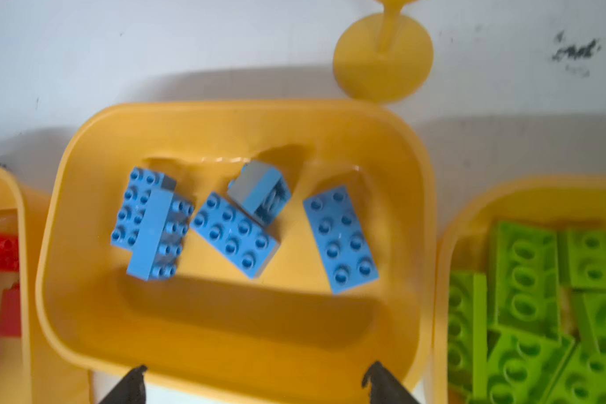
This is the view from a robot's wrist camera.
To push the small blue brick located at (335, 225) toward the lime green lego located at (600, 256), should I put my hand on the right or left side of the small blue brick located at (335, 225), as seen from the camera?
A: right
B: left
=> B
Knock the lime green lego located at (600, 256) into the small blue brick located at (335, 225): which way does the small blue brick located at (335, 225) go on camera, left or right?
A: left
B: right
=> A
